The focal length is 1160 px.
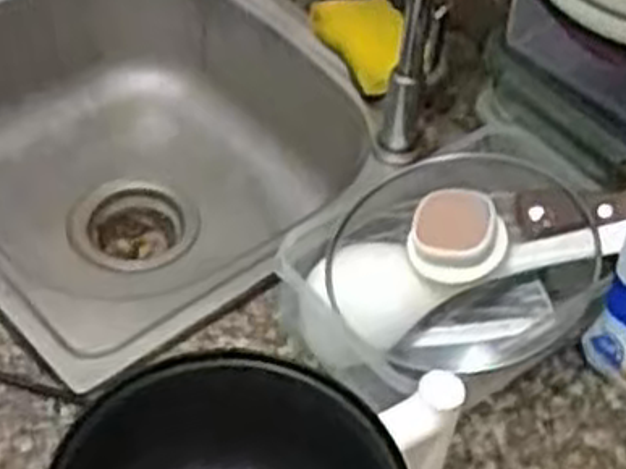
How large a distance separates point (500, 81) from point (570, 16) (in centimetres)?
14.5

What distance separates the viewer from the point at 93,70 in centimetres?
106.3

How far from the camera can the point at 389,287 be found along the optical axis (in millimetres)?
704

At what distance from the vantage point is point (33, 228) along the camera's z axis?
3.385ft

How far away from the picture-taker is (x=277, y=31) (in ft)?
3.225

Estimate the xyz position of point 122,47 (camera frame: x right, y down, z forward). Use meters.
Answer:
(-0.174, -0.170, 1.053)

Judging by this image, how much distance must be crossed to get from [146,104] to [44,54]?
0.104m

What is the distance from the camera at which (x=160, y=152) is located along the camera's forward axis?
1.082 m

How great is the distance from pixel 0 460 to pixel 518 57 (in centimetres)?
43.2

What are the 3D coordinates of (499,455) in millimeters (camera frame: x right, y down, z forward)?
(114, 136, 714)

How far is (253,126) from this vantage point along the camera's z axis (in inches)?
41.36

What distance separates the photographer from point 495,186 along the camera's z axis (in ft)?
2.492

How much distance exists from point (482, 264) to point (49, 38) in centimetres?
52.3

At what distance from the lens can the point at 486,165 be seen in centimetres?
76.4

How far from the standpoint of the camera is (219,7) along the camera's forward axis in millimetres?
1003

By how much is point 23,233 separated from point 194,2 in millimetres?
256

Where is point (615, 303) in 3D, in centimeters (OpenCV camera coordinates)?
(18.3, 4.2, 70.6)

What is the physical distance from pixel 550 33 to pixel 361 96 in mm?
196
